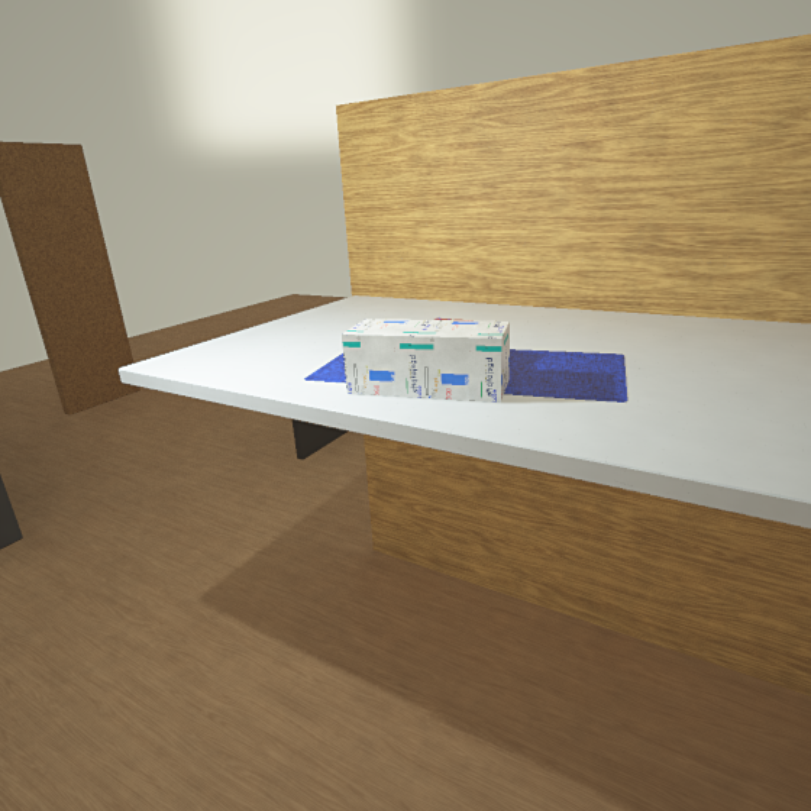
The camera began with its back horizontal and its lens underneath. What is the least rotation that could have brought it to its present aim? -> 69 degrees.
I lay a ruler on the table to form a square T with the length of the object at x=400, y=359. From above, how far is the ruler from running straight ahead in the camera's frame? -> 16 degrees.
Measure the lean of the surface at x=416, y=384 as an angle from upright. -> 0 degrees.
